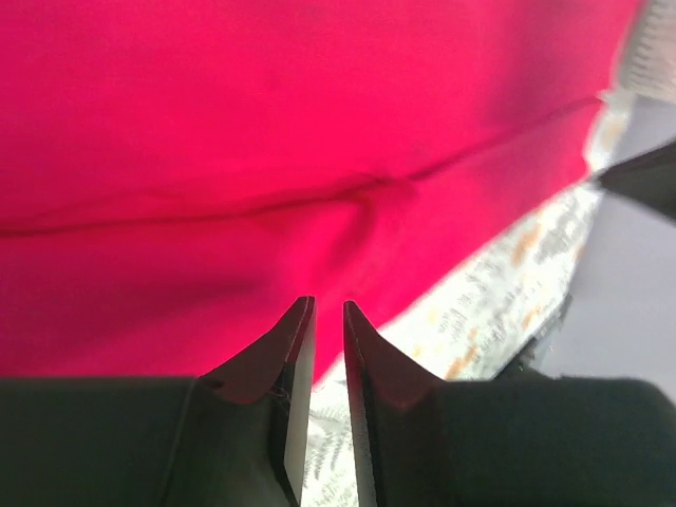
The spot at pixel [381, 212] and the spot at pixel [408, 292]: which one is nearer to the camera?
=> spot at pixel [381, 212]
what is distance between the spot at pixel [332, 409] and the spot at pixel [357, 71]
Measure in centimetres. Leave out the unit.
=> 22.7
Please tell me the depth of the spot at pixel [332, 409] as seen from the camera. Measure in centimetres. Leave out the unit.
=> 30.3
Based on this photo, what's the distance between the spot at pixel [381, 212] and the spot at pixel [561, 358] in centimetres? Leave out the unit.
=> 89.5
